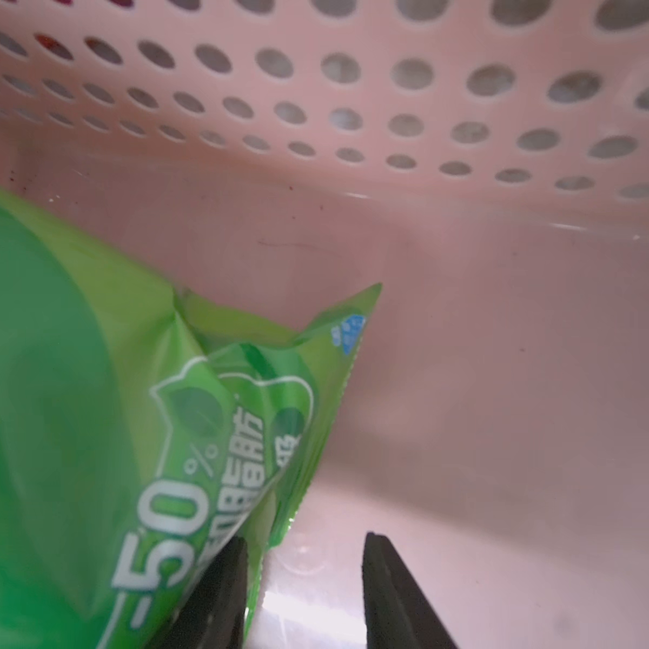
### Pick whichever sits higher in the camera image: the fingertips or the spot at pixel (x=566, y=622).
the fingertips

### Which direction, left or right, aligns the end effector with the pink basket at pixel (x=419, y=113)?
right

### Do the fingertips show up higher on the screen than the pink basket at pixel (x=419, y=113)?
no

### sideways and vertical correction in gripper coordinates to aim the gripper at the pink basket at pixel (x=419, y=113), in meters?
right by 0.025 m, up by 0.095 m

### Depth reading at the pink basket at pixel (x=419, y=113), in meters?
0.083 m

